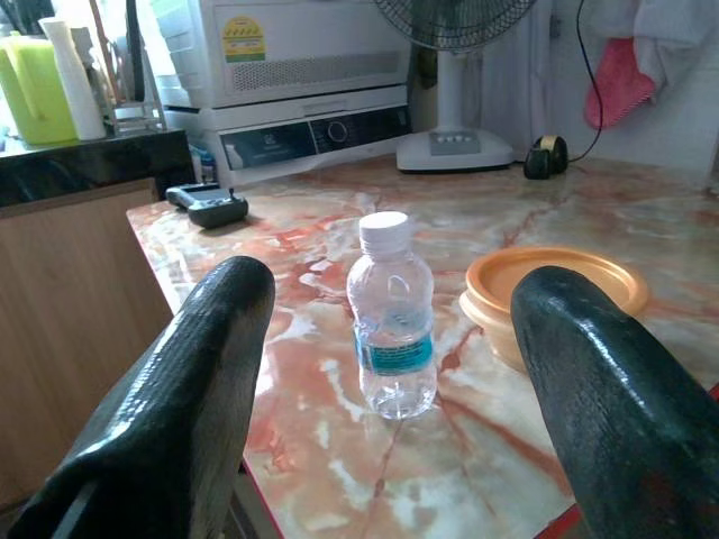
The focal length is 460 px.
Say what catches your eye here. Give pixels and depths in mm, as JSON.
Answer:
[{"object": "bottle", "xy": [390, 318], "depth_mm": 272}]

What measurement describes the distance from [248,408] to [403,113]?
1348 millimetres

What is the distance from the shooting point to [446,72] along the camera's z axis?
979 millimetres

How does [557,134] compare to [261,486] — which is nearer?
[261,486]

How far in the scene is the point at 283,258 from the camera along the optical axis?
1.900 feet

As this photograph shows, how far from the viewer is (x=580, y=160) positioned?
946 mm

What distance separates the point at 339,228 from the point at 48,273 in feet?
2.495

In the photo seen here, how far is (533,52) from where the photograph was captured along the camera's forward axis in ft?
3.337

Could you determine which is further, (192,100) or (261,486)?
(192,100)

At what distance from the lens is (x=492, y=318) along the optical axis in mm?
320

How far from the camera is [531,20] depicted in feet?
3.265

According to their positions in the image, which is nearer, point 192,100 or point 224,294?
point 224,294

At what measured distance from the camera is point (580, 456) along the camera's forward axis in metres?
0.075

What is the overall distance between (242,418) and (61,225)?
1.130 m

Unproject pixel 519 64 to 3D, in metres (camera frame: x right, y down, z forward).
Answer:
(0.356, -0.471, 1.052)

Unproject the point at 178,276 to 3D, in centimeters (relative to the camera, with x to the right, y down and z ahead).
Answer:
(-23.0, 1.1, 55.8)

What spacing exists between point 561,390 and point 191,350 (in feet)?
0.206

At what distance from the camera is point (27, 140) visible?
102.8 cm
